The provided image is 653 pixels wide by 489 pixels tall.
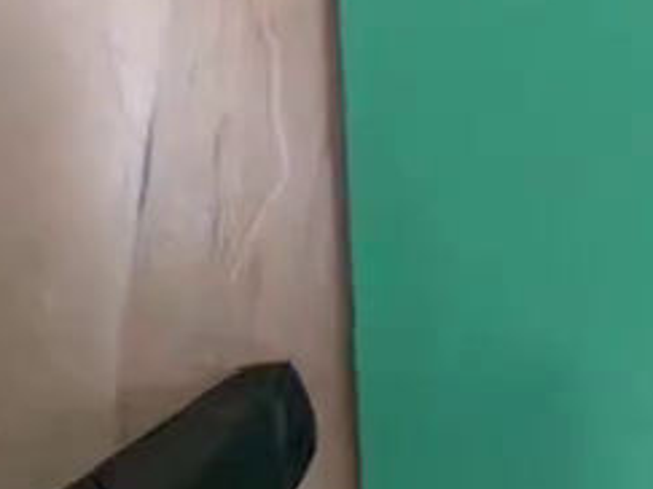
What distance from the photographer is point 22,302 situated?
0.10m

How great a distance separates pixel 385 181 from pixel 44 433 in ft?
0.16

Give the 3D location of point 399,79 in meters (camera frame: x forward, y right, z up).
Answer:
(0.112, 0.010, 0.021)

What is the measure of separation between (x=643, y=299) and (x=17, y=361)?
8.4 centimetres

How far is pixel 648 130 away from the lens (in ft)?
0.40

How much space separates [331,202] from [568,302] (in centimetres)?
3.8

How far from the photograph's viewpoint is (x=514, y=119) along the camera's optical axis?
0.384 feet

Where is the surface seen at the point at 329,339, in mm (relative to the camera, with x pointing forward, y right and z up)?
(111, 1, -12)

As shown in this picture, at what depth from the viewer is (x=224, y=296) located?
10.5cm

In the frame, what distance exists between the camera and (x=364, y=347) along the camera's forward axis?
0.371 ft

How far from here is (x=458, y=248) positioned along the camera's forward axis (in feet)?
0.38

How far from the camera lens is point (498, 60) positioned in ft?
0.38

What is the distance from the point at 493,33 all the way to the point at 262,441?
0.06 meters

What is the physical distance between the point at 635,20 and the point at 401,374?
0.06 metres

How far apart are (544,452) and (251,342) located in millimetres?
46

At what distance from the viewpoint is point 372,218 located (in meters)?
0.11

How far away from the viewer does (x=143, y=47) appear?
9.9 cm

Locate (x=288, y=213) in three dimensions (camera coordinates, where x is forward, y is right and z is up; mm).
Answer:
(108, -4, 4)
